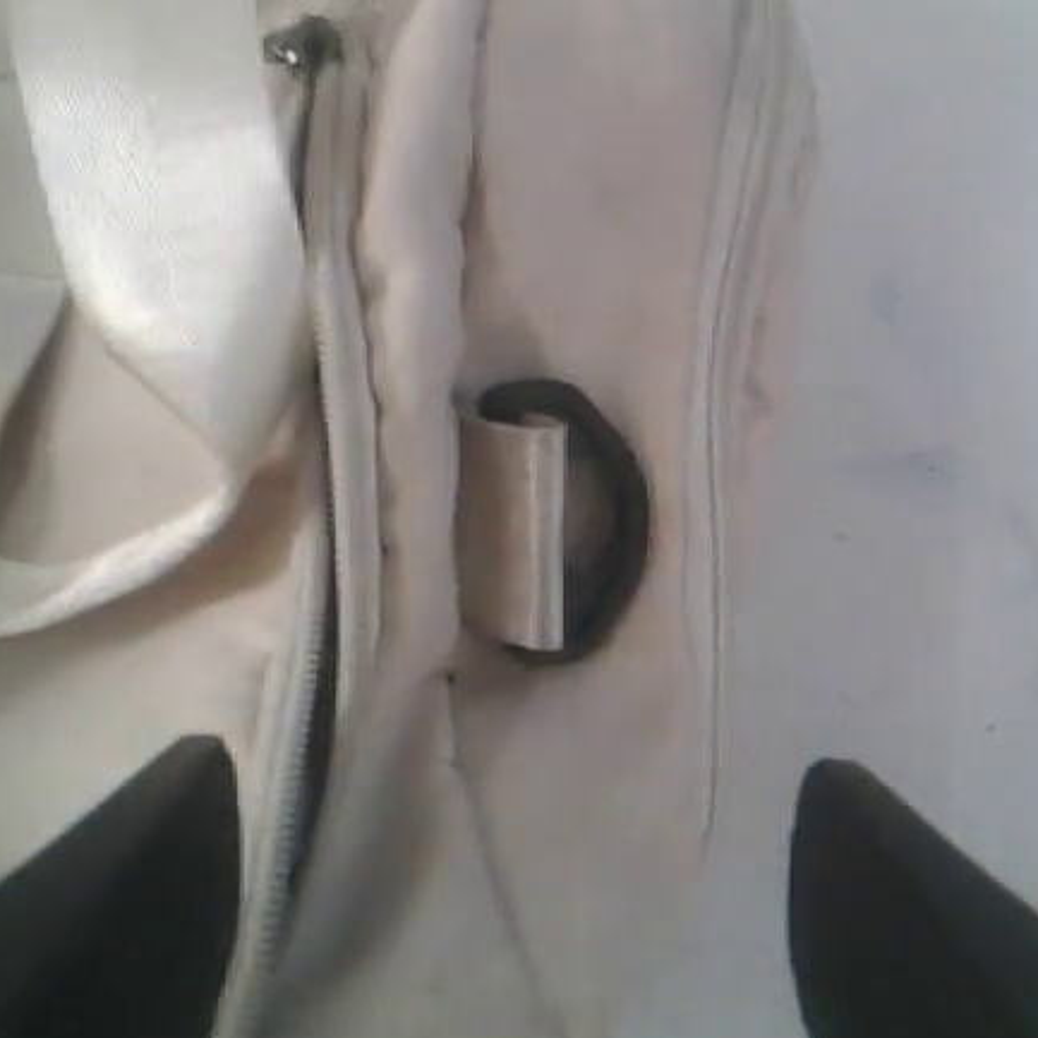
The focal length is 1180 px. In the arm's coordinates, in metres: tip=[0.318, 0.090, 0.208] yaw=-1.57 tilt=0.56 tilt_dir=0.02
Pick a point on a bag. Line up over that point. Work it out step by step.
Bag: pixel (255, 382)
Going straight down, the gripper lands at: (510, 805)
Gap right in the image ≈ -0.045 m
Gap up in the image ≈ 0.070 m
Image right, in the arm's axes = (cos(yaw), sin(yaw)) = (cos(-1.57), sin(-1.57)) = (0.001, -1.000)
Image up, in the arm's axes = (-sin(yaw), cos(yaw)) = (1.000, 0.001)
Move = gap right × image right + gap up × image up = -0.045 × (0.001, -1.000) + 0.070 × (1.000, 0.001) = (0.070, 0.045) m
Goal = tip + move = (0.318, 0.090) + (0.070, 0.045) = (0.388, 0.135) m
Distance to move = √(0.070² + 0.045²) = 0.083 m
Lined up already (within 0.02 m)? 0.083 ≥ 0.02, so no
